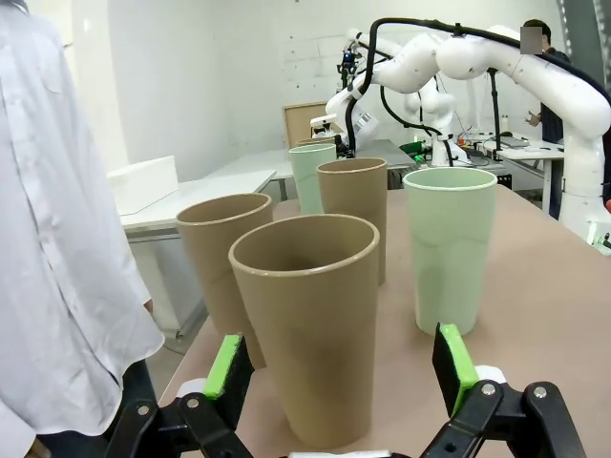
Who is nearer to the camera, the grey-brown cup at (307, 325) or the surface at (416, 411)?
The grey-brown cup at (307, 325)
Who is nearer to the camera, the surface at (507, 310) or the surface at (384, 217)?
The surface at (507, 310)
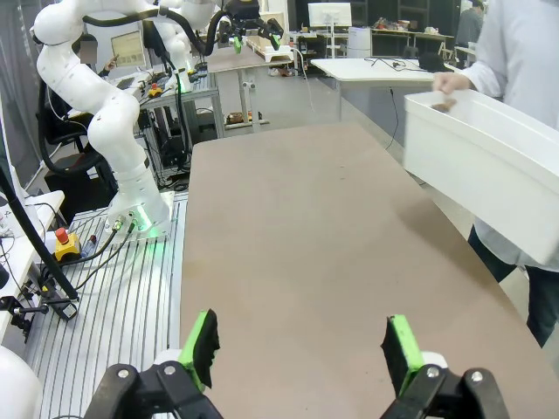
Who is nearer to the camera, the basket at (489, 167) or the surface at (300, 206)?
The basket at (489, 167)
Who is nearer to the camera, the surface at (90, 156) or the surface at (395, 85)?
The surface at (395, 85)
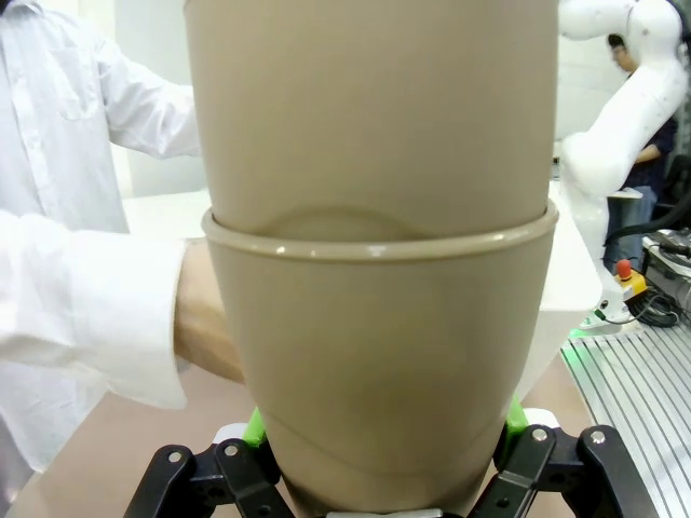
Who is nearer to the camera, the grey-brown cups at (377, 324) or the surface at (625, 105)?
The grey-brown cups at (377, 324)
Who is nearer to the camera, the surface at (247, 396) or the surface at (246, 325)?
The surface at (246, 325)
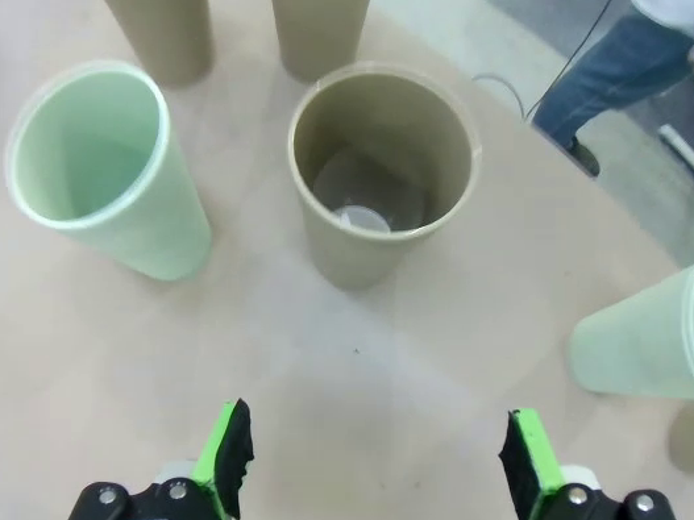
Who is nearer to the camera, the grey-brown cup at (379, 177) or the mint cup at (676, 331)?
The mint cup
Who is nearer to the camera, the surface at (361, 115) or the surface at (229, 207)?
The surface at (361, 115)
